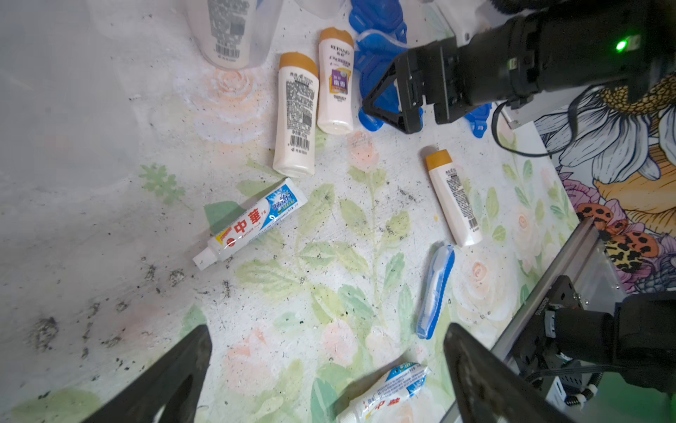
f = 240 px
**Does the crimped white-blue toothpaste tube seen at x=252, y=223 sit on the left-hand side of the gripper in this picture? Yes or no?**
yes

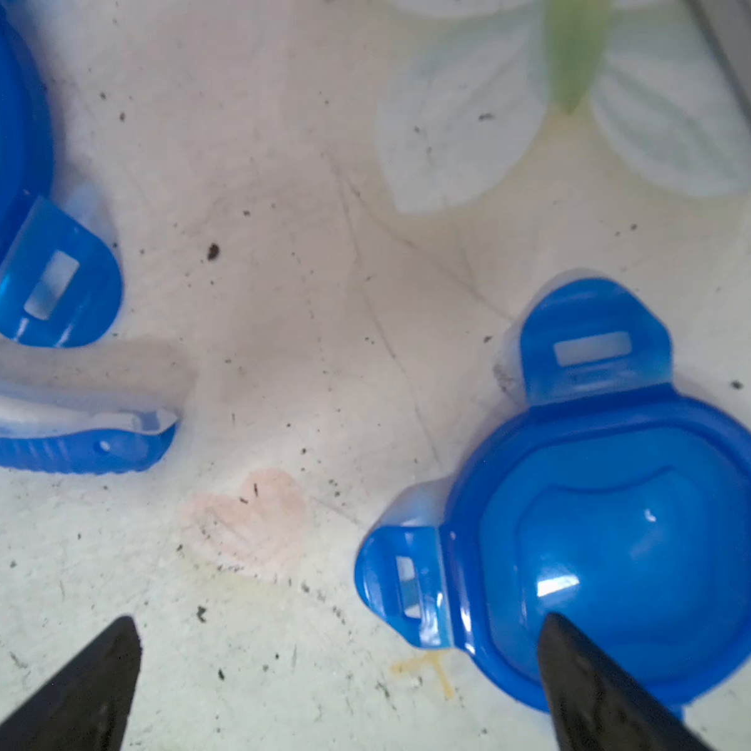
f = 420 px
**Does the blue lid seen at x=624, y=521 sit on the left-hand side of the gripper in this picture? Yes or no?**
no

